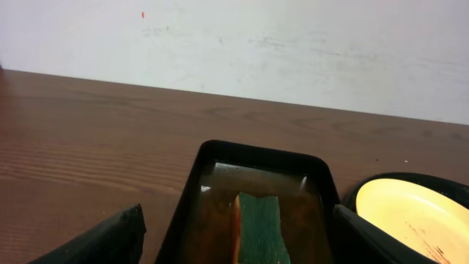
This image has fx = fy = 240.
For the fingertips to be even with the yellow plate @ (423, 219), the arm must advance 16.6 centimetres.
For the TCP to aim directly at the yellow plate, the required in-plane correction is 25.5 centimetres to the right and 17.6 centimetres down.
